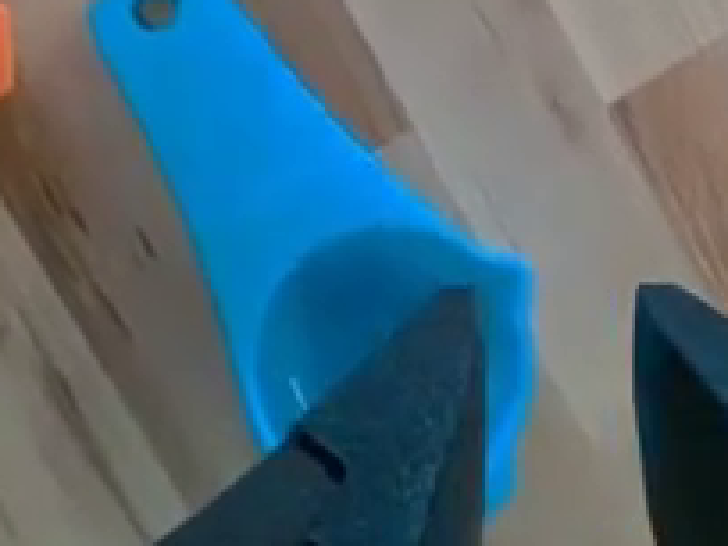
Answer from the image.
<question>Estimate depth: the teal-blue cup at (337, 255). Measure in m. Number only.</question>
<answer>0.248</answer>
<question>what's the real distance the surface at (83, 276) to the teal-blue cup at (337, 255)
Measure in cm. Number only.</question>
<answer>6.0</answer>
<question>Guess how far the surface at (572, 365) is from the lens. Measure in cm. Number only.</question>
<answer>28.5</answer>
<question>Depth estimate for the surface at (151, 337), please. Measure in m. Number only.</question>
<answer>0.270</answer>
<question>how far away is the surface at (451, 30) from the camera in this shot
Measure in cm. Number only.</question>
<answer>27.1</answer>
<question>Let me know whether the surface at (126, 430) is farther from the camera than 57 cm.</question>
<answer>no</answer>
